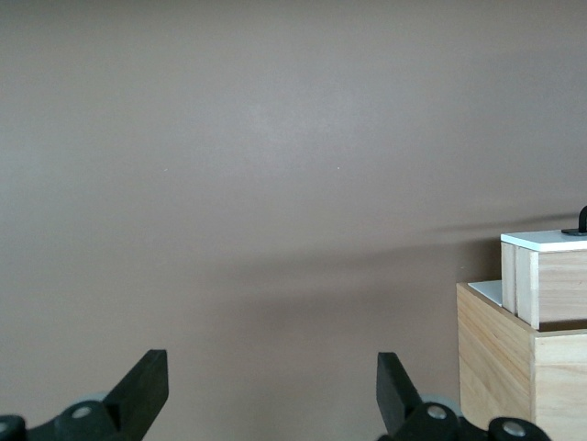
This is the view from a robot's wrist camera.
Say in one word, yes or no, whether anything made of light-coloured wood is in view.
Yes
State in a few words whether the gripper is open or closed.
It is open.
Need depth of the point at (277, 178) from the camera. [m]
0.565 meters.
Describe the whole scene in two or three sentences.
Two black gripper fingers reach in from the bottom of the view, spread apart in front of a plain greyish-brown wall. On the right, a smaller pale wooden box-like piece with a white top sits on a larger wooden one, with part of a black object on top. Soft shadows fall across the wall beside them.
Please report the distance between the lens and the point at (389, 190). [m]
0.562 meters.
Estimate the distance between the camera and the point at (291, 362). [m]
0.607 meters.
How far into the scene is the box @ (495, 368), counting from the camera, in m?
0.474 meters.
